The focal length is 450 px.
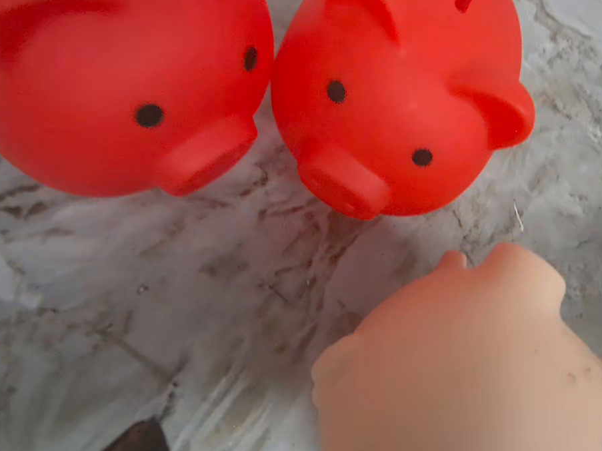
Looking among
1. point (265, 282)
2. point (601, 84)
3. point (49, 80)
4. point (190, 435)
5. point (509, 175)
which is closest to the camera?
point (49, 80)

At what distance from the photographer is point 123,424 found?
188 mm

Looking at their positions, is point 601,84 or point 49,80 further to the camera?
point 601,84

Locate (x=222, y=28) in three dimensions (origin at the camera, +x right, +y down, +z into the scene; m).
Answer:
(-0.022, -0.055, 0.137)

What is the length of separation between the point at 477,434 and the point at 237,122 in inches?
4.60

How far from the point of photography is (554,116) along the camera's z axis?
0.28 metres

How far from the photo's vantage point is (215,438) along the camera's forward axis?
0.634 ft

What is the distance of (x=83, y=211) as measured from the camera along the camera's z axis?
202mm

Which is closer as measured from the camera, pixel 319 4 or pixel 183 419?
pixel 319 4

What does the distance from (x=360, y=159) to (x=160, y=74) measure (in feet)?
0.22

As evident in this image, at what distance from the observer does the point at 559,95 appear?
0.29 m

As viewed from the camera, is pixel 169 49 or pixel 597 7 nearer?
pixel 169 49

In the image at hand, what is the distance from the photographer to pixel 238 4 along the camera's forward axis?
139mm

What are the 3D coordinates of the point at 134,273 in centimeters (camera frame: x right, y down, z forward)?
(-6.4, 1.7, 20.1)

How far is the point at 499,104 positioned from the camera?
0.14 meters

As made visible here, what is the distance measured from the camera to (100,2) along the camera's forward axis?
116mm

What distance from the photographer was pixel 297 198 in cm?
22.5

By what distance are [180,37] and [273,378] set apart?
13.3 centimetres

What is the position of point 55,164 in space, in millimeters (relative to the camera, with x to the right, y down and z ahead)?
(-68, -17, 145)

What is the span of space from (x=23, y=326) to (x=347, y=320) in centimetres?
12.4

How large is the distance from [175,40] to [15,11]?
1.42 inches

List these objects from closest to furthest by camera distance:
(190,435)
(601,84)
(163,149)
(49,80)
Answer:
1. (49,80)
2. (163,149)
3. (190,435)
4. (601,84)

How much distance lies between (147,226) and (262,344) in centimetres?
6.7
